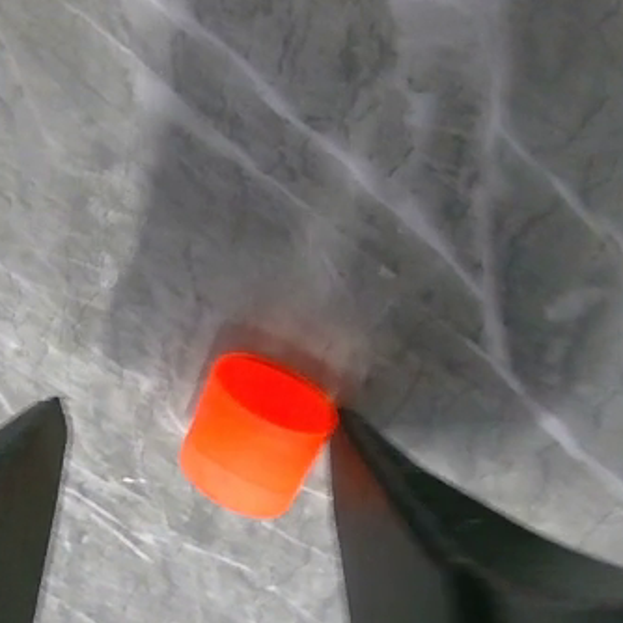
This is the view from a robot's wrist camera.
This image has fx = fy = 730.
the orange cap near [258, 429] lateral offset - right by 1.2 centimetres
